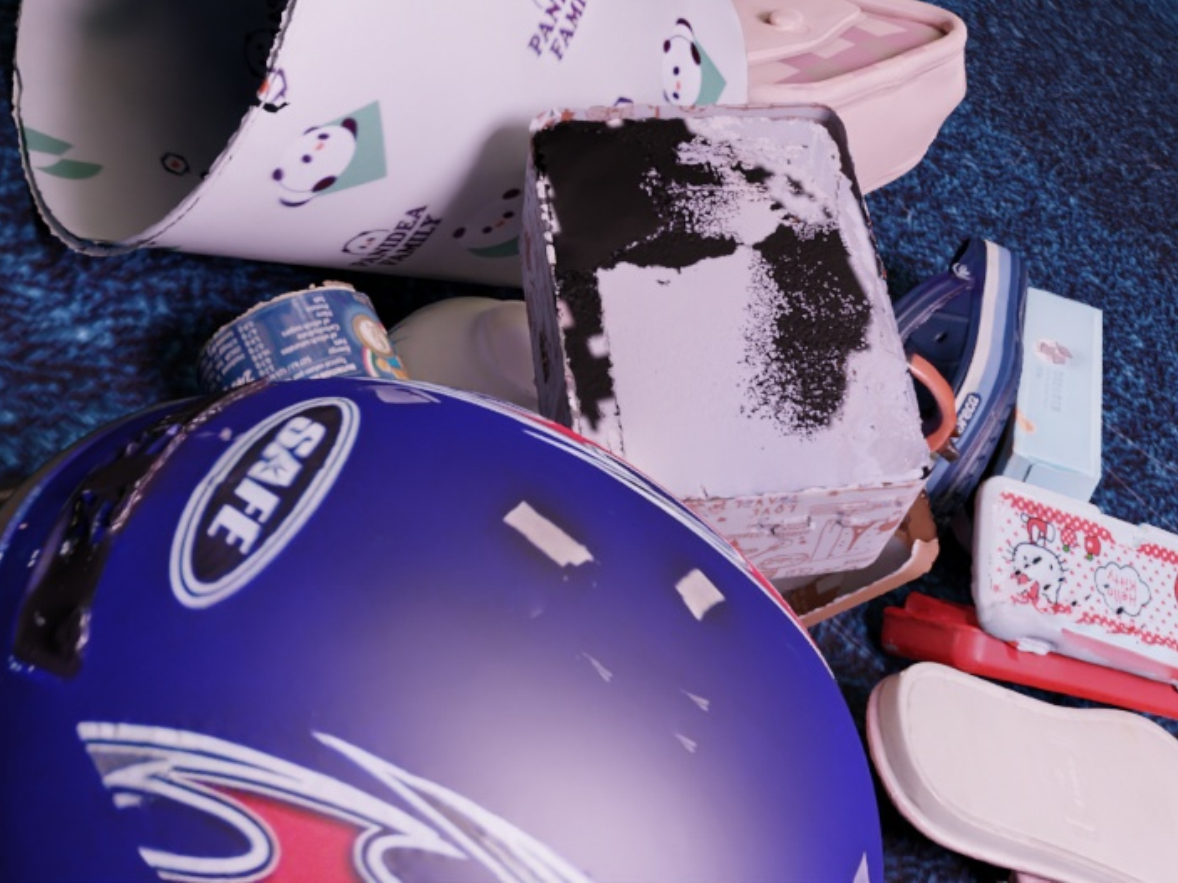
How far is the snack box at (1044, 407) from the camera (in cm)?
89.0
